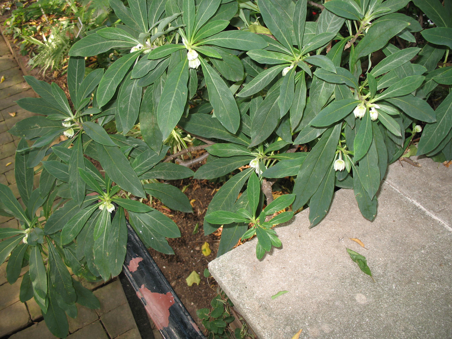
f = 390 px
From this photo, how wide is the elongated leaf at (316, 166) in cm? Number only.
4.2

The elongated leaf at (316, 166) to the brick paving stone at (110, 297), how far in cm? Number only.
68.5

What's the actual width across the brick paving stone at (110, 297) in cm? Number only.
9.7

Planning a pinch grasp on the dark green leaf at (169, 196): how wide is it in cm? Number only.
3.8

